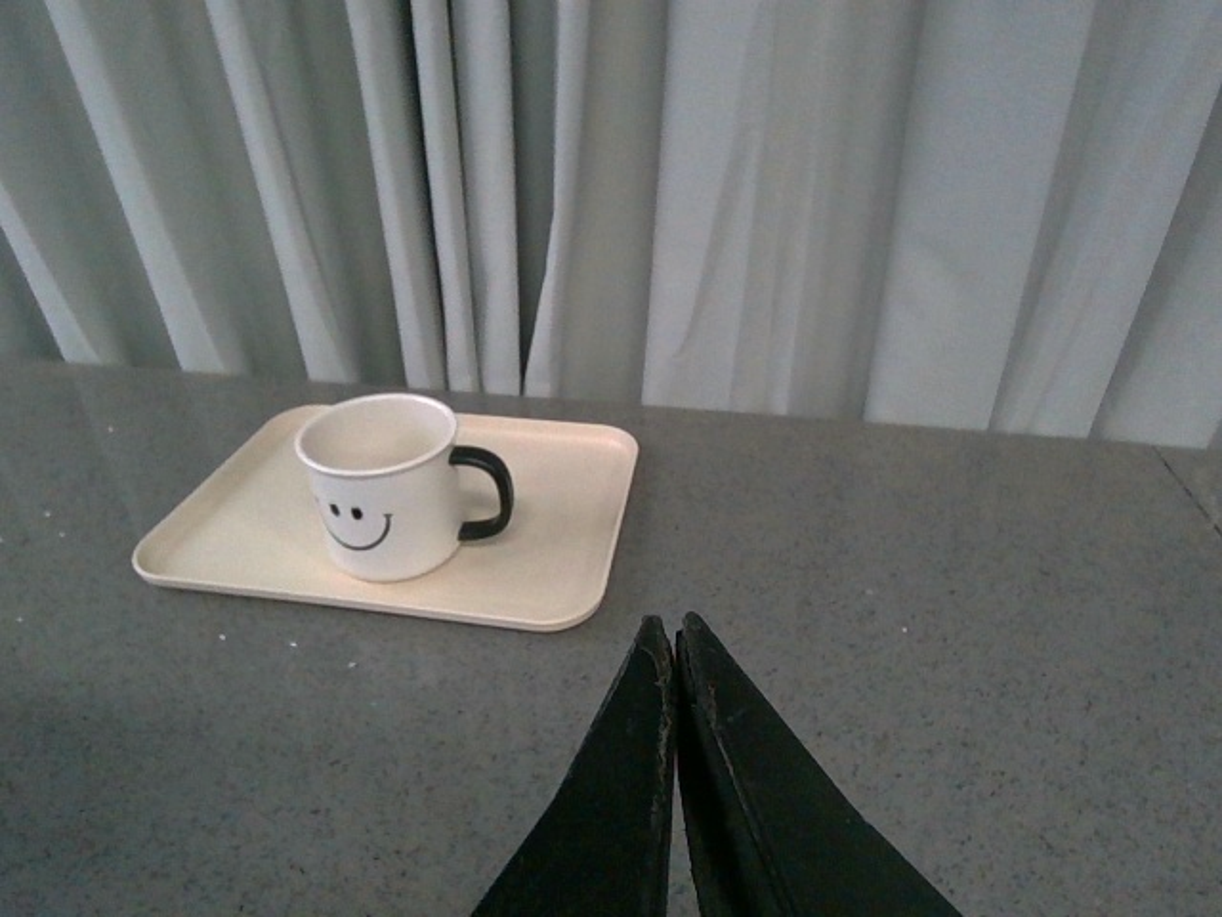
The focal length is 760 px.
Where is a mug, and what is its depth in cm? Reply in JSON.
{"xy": [379, 530], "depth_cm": 43.9}
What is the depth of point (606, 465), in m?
0.595
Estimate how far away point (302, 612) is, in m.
0.454
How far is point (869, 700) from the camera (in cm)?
39.7
